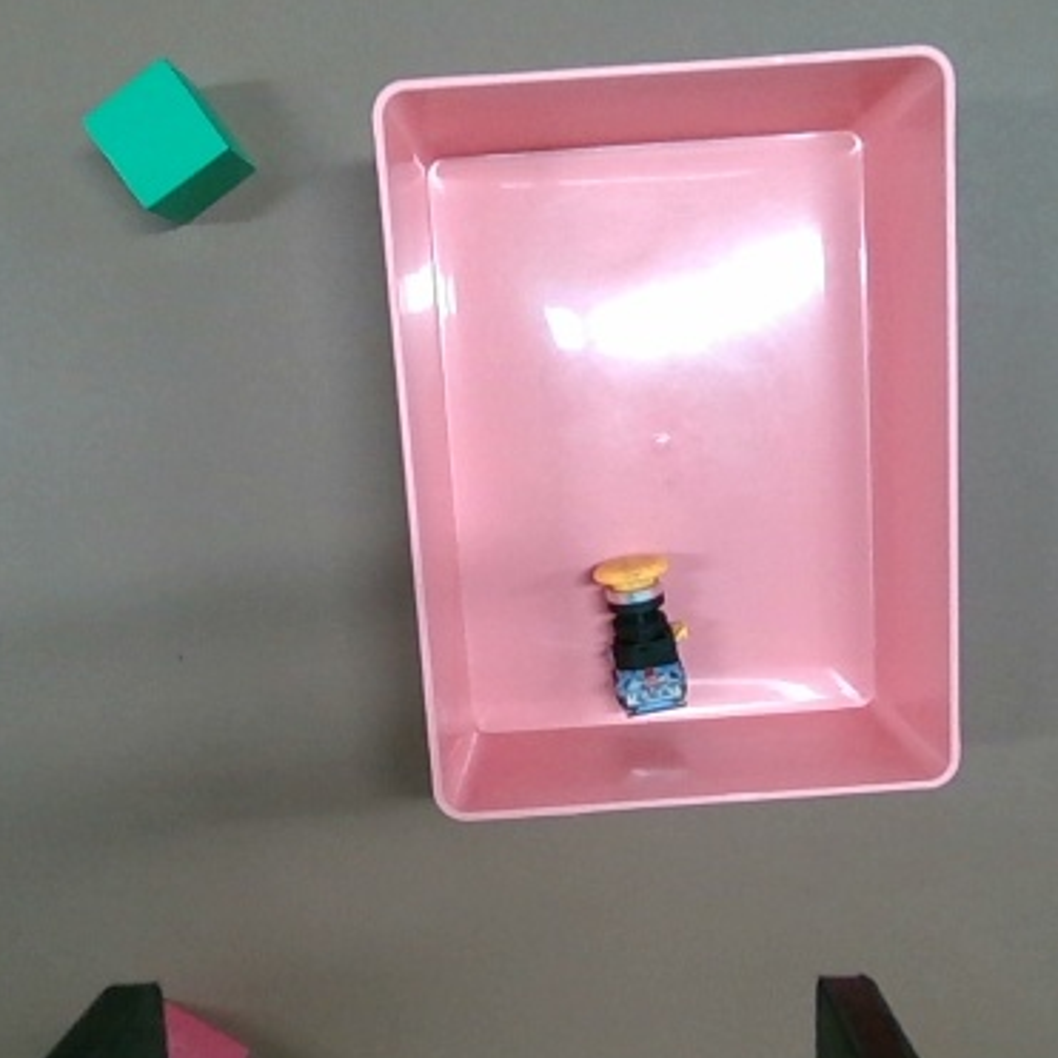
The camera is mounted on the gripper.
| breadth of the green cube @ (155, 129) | 52 mm. |
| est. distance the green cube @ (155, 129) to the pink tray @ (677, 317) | 262 mm. |
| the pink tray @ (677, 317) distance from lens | 563 mm. |
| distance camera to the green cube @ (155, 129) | 501 mm. |
